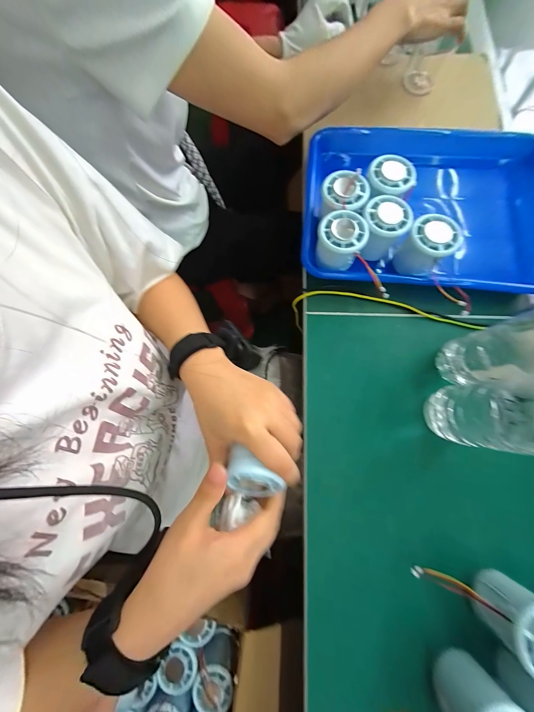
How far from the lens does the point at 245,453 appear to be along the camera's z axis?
0.222 m

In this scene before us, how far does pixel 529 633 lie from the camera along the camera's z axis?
8.22 inches

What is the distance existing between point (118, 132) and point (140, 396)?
0.334 m

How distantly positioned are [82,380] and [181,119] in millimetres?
409

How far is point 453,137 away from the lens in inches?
13.91

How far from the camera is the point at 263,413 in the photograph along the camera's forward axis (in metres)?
0.224

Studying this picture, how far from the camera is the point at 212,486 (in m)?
0.203

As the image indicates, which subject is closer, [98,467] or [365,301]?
[98,467]

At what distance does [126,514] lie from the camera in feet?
0.761

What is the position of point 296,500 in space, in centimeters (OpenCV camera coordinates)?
(4.7, 23.6, 40.6)

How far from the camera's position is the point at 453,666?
23.5 centimetres

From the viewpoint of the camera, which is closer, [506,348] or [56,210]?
[56,210]

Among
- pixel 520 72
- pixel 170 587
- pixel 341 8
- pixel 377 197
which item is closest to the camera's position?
pixel 170 587

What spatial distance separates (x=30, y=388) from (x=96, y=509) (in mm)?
112

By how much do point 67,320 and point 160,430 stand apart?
0.168m

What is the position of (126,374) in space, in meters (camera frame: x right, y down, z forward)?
(-0.126, 0.017, 0.224)

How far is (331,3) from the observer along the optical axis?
0.385 m

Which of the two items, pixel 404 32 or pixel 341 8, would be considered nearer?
pixel 404 32

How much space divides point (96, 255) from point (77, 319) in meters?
0.085

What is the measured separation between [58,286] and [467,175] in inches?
22.36

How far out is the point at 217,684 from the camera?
0.348 m

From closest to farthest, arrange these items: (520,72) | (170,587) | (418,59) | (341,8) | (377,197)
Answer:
(170,587), (377,197), (341,8), (418,59), (520,72)

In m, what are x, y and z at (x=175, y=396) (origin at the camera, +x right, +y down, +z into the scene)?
(-0.115, 0.052, 0.316)
